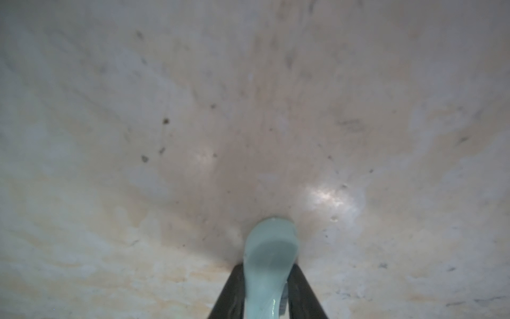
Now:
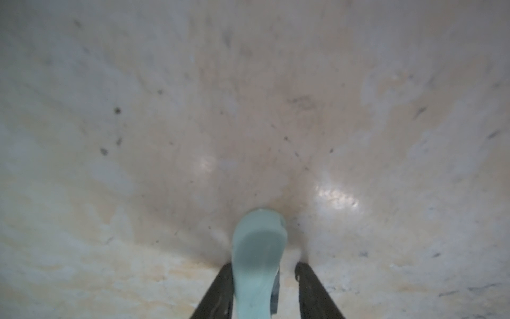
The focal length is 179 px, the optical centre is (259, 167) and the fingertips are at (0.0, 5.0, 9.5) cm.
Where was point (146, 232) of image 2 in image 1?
[173, 236]
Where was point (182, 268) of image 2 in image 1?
[204, 271]
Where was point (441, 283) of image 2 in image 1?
[450, 294]
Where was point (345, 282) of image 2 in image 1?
[360, 290]
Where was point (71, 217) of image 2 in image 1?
[100, 218]
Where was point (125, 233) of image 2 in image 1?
[153, 236]
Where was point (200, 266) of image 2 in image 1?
[222, 270]
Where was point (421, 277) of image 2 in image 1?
[433, 288]
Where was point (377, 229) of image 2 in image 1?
[400, 244]
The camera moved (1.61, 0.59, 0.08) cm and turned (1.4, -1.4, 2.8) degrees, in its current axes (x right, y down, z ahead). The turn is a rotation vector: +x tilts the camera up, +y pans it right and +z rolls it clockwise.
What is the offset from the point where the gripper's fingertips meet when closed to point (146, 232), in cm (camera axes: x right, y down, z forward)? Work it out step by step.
Match in image 1: (173, 236)
Lens distortion: small
Without the rotation = (173, 236) rotated by (-1.4, 1.4, -2.8) degrees = (181, 244)
Parallax in x = 181 - 146 = 35 px
Pixels from centre = 181 - 259 = -78 px
Depth = (focal length * move right - pixels from centre * move ahead) / parallax = (179 * 1.61 - (-78) * 0.08) / 35 = (288.19 - (-6.24)) / 35 = 294.43 / 35 = 8.4 cm
Right of the camera: about -5.4 cm
Down from the camera: about 2.9 cm
From the fingertips = (right, down, depth) - fingertips = (-5.4, 2.9, 8.4) - (0.0, 5.0, 9.5) = (-5.4, -2.1, -1.1) cm
If I closed now, would that point be between the fingertips? no
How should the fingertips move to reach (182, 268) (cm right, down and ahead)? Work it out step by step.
Match in image 1: (204, 271)
Lens distortion: small
Without the rotation = (204, 271) rotated by (-1.4, 1.4, -2.8) degrees = (213, 279)
Parallax in x = 213 - 182 = 31 px
Pixels from centre = 213 - 259 = -46 px
Depth = (focal length * move right - pixels from centre * move ahead) / parallax = (179 * 1.61 - (-46) * 0.08) / 31 = (288.19 - (-3.68)) / 31 = 291.87 / 31 = 9.4 cm
Right of the camera: about -4.1 cm
Down from the camera: about 5.0 cm
From the fingertips = (right, down, depth) - fingertips = (-4.1, 5.0, 9.4) - (0.0, 5.0, 9.5) = (-4.1, 0.0, -0.1) cm
If I closed now, would that point be between the fingertips? maybe
